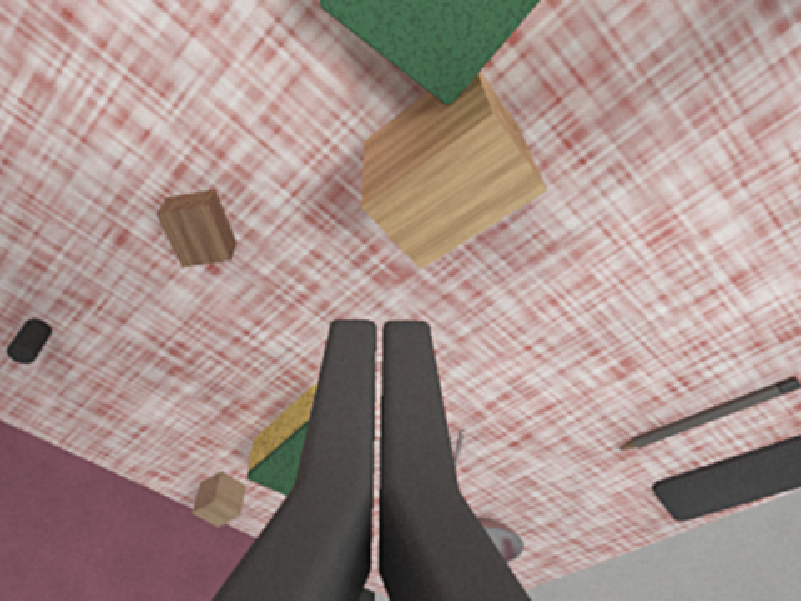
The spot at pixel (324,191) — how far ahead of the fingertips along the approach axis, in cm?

23.5 cm

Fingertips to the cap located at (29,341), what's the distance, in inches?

14.9 in

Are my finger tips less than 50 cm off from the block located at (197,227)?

yes

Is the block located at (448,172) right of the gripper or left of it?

right

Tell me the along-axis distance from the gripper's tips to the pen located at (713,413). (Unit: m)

0.231 m

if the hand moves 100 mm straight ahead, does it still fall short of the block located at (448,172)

yes

